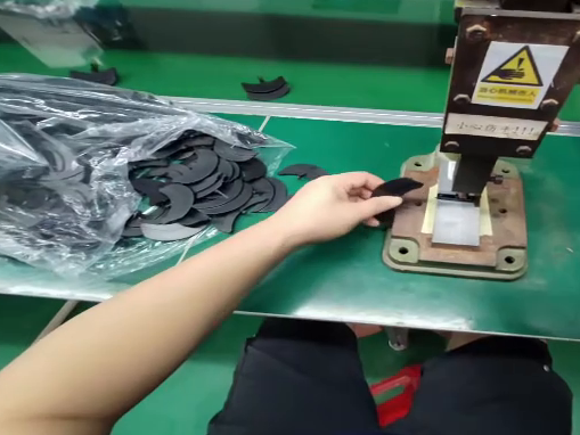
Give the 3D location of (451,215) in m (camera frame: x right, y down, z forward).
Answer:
(0.176, -0.001, 0.378)

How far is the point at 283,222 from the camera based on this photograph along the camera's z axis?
0.357 meters

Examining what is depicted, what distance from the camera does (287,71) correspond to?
298.0 centimetres

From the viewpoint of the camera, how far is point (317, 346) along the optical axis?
586 mm

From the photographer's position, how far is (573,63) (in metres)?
0.165

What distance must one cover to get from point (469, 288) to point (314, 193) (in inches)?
8.82

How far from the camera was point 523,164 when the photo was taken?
1.541 feet

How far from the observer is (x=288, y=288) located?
17.34 inches

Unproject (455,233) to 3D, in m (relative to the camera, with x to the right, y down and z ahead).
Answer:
(0.174, 0.025, 0.362)

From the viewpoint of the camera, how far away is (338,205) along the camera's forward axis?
366 millimetres

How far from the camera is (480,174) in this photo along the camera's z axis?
12.00 inches

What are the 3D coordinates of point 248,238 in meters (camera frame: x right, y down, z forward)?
(-0.033, 0.025, 0.351)

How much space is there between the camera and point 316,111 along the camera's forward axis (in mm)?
578
